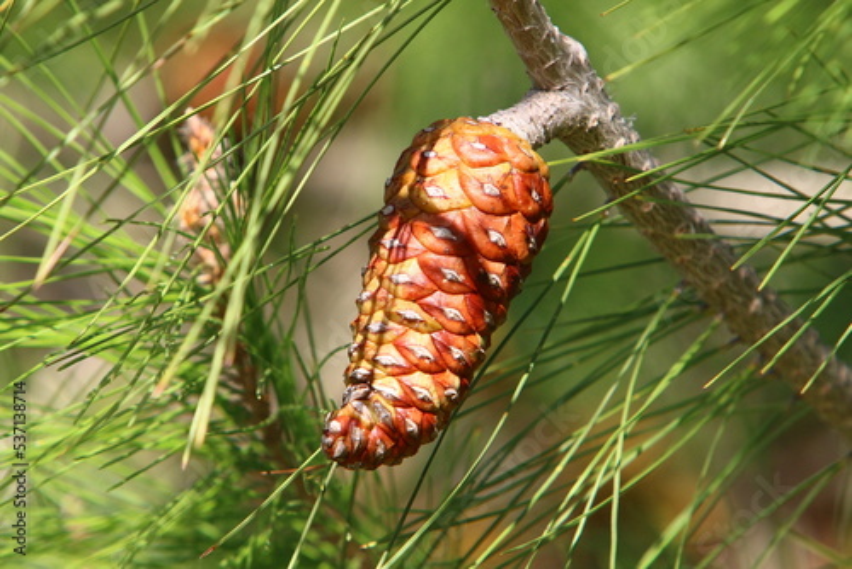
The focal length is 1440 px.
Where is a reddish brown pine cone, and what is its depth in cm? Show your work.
Position in the image: (435, 285)
Edge pixels: (363, 465), (500, 128)
Size in pixels = √((500 - 363)² + (465 - 128)²) = 364 px
Actual size ≈ 8.2 cm
Depth = focal length · actual size / size in pixels = 1440 · 8.2 / 364 = 32.4 cm
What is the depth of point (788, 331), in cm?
41.5
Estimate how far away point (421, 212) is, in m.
0.325
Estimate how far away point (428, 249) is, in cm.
32.3
